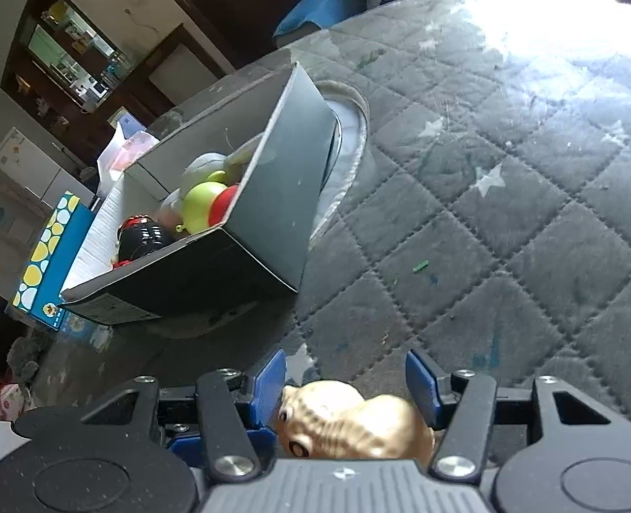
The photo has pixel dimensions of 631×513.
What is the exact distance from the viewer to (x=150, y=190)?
45.8cm

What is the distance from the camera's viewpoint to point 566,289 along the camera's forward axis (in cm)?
14.3

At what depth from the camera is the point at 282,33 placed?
1.18 meters

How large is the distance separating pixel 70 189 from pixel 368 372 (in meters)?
4.57

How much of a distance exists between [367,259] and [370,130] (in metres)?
0.13

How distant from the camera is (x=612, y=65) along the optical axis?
0.18 metres

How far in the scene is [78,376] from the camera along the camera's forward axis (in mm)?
381

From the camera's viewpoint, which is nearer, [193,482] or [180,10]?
[193,482]

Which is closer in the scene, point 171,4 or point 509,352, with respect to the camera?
point 509,352

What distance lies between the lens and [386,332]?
188 mm

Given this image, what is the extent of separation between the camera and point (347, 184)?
0.27 m

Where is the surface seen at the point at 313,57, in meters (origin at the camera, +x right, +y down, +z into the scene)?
(-0.007, -0.273, 0.470)

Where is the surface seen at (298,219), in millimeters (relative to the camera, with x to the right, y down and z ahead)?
(-11, -24, 251)

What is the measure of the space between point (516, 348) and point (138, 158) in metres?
0.44

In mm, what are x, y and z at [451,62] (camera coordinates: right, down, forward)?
(117, -172, 286)

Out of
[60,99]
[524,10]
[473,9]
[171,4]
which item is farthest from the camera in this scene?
[60,99]

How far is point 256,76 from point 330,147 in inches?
13.37

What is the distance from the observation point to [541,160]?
18.5 centimetres

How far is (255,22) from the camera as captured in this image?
85.87 inches

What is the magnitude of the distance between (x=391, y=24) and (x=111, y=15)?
2.85 m

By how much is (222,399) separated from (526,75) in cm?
28.6

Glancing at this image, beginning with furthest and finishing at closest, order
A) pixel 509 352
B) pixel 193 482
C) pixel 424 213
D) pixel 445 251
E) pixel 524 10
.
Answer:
pixel 524 10, pixel 424 213, pixel 445 251, pixel 509 352, pixel 193 482

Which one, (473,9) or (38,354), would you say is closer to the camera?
(473,9)
